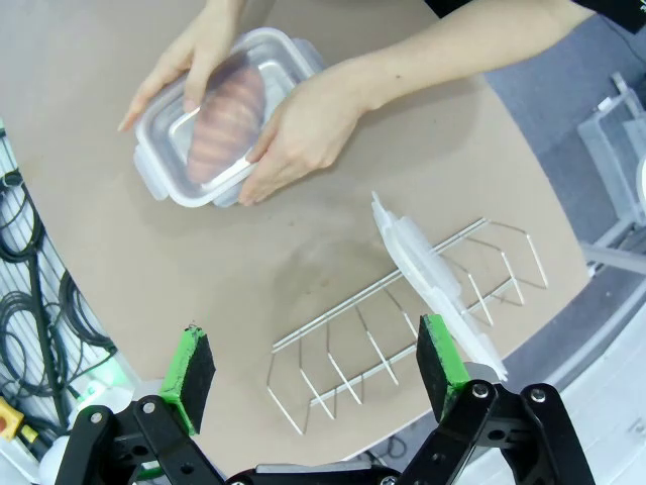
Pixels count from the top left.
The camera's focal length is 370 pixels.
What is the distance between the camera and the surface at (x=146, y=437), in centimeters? The surface at (x=146, y=437) sits 8.0 centimeters from the camera.
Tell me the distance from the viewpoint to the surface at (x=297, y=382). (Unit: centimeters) The range from the camera to the surface at (x=297, y=382) is 44.0 centimeters.
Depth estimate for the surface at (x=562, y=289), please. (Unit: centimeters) Looking through the camera, the surface at (x=562, y=289) is about 42.9 centimeters away.
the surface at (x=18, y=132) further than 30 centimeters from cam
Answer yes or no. yes
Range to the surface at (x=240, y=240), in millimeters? The estimated depth of the surface at (x=240, y=240) from the camera is 421 millimeters.
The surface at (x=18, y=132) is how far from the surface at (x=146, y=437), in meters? The actual distance between the surface at (x=146, y=437) and the surface at (x=18, y=132) is close to 0.575 meters.
